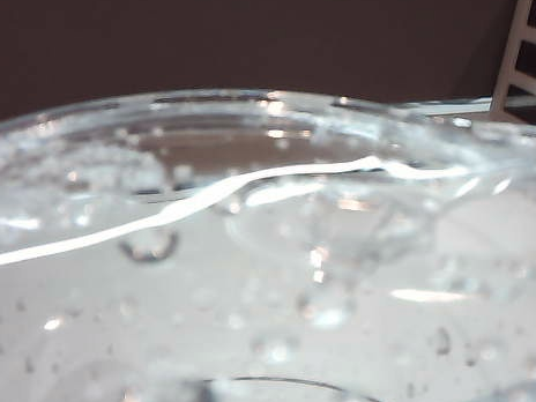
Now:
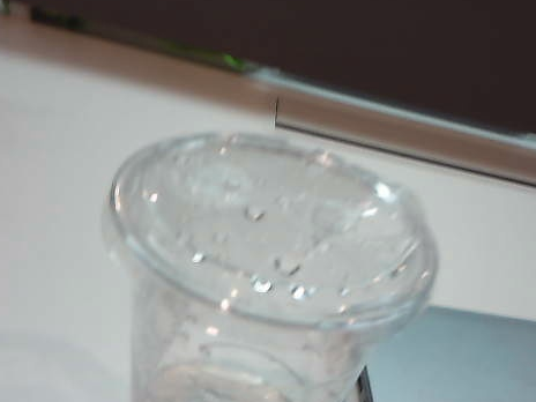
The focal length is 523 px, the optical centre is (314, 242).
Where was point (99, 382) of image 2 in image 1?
out of view
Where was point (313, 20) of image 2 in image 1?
[135, 44]
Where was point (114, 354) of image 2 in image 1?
out of view
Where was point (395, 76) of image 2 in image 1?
[257, 83]
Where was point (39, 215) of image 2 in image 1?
out of view
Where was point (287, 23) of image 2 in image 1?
[103, 58]
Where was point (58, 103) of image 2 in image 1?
out of view
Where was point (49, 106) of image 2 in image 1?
out of view
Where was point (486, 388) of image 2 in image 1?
out of view
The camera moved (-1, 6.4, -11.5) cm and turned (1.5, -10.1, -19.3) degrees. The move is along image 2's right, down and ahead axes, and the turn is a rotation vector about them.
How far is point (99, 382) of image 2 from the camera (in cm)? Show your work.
In image 1: out of view, so can't triangulate
Estimated depth ≈ 25.6 cm
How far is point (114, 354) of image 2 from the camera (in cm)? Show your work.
In image 1: out of view, so can't triangulate
Estimated depth ≈ 27.2 cm
